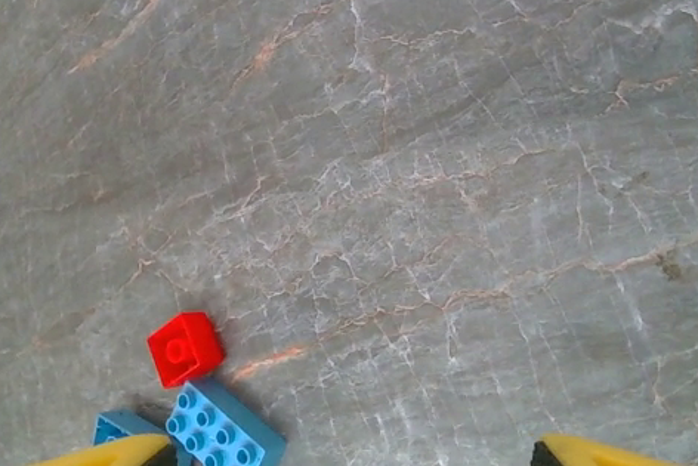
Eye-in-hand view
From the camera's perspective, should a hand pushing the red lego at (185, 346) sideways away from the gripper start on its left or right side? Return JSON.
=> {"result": "right"}
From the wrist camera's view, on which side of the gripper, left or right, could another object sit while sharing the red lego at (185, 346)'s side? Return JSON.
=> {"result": "left"}
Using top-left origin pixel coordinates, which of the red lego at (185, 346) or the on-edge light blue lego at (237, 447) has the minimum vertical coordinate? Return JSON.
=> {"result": "the red lego"}
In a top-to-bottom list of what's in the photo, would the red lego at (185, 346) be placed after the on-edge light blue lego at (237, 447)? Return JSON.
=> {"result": "no"}
